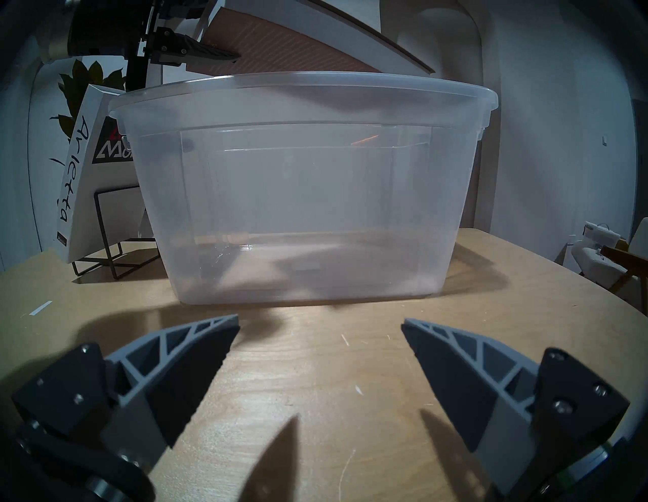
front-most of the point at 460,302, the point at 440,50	the point at 460,302
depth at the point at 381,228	25.7 cm
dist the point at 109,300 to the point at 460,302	45.4 cm
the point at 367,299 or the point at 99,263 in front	the point at 367,299
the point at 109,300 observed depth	29.5 cm
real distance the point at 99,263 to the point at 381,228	51.8 cm
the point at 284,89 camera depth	19.3 cm
